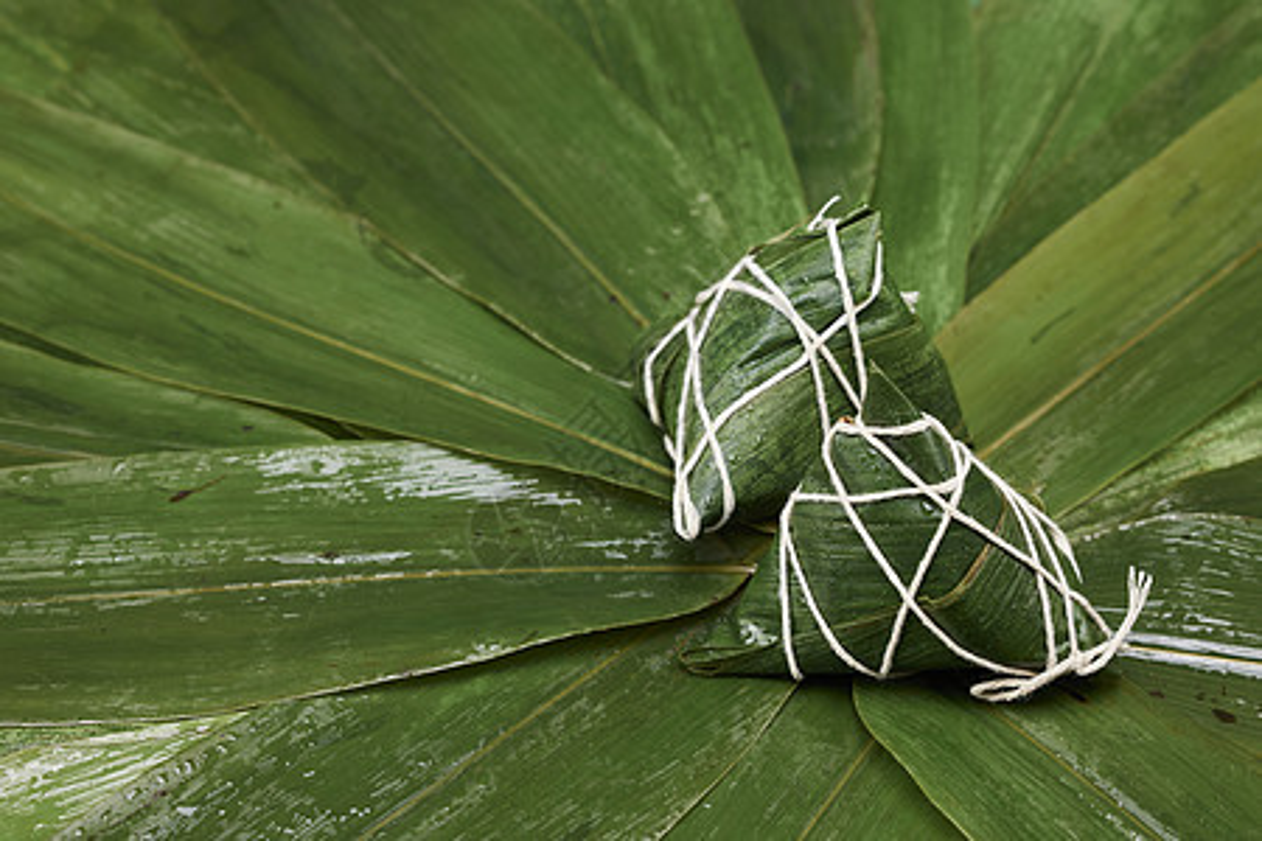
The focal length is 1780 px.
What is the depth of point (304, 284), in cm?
48.1
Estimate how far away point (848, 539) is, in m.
0.395
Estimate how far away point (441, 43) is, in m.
0.516
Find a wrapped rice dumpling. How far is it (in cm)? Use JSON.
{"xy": [910, 570], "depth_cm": 39.3}
